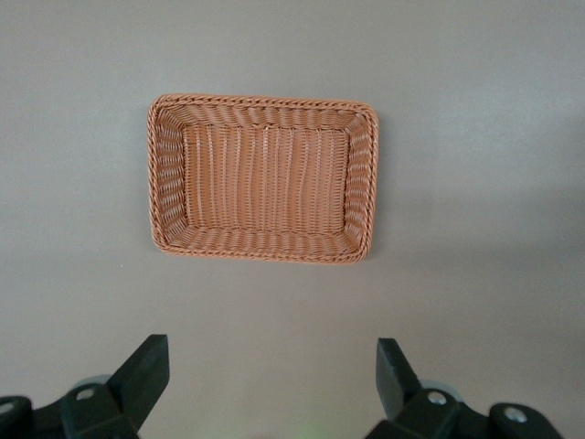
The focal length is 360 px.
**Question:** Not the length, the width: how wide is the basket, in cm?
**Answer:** Roughly 24.4 centimeters.

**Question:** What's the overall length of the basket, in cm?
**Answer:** Roughly 34.4 centimeters.

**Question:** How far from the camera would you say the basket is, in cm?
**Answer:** Roughly 59.7 centimeters.

